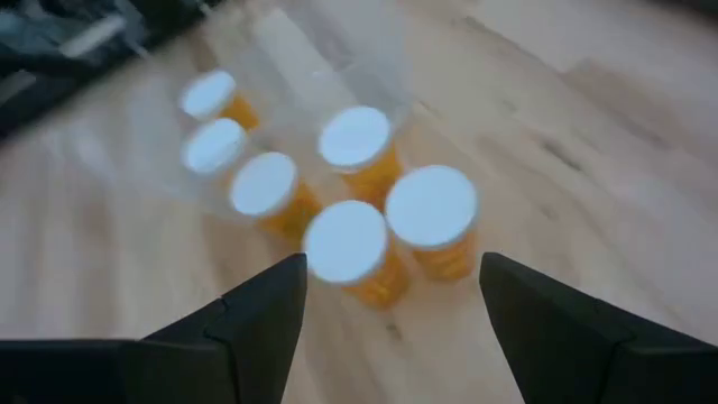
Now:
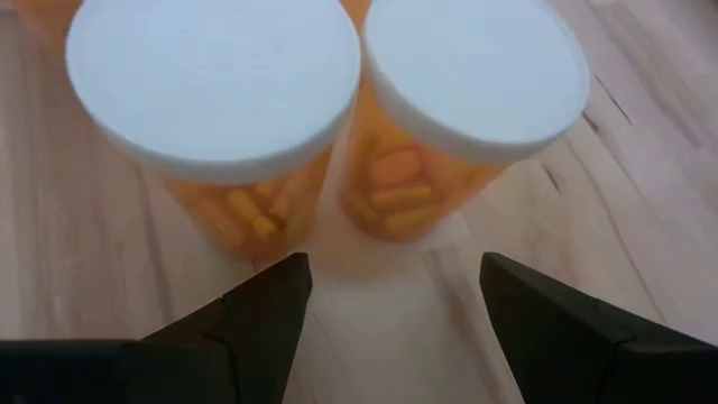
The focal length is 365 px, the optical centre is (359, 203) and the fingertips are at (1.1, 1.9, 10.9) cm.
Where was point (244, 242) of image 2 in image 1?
[378, 301]
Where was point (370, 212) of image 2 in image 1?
[434, 272]
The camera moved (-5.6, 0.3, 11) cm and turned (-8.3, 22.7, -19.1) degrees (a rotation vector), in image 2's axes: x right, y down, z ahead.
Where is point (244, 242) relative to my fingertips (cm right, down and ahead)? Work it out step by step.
Match in image 1: (378, 301)
Lens distortion: small
Without the rotation = (378, 301) rotated by (8.3, -22.7, 19.1) degrees = (205, 227)
Disparity in x = 205 - 244 = -39 px
Pixels from centre = 205 - 359 = -154 px
Depth = (focal length · move right - pixels from centre · move ahead) / disparity = (365 · (-5.6) - (-154) · 11) / (-39) = (-2044 - (-1694)) / (-39) = -350 / (-39) = 9.0 cm
Right of the camera = (x - centre x) · depth / focal length = (244 - 359) · 9.0 / 365 = -2.8 cm
Down from the camera = (y - centre y) · depth / focal length = (242 - 203) · 9.0 / 365 = 1.0 cm
Offset = (right, down, depth) - fingertips = (-2.8, 1.0, 9.0) - (1.1, 1.9, 10.9) = (-3.9, -0.9, -1.9) cm
Between the fingers? maybe
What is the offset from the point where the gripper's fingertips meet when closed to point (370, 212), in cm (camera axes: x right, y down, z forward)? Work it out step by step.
Match in image 1: (434, 272)
Lens distortion: small
Without the rotation = (434, 272) rotated by (8.3, -22.7, 19.1) degrees = (272, 215)
Disparity in x = 272 - 370 = -98 px
Pixels from centre = 272 - 359 = -87 px
Depth = (focal length · move right - pixels from centre · move ahead) / disparity = (365 · (-5.6) - (-87) · 11) / (-98) = (-2044 - (-957)) / (-98) = -1087 / (-98) = 11.1 cm
Right of the camera = (x - centre x) · depth / focal length = (370 - 359) · 11.1 / 365 = 0.3 cm
Down from the camera = (y - centre y) · depth / focal length = (212 - 203) · 11.1 / 365 = 0.3 cm
Offset = (right, down, depth) - fingertips = (0.3, 0.3, 11.1) - (1.1, 1.9, 10.9) = (-0.8, -1.6, 0.2) cm
Between the fingers? maybe
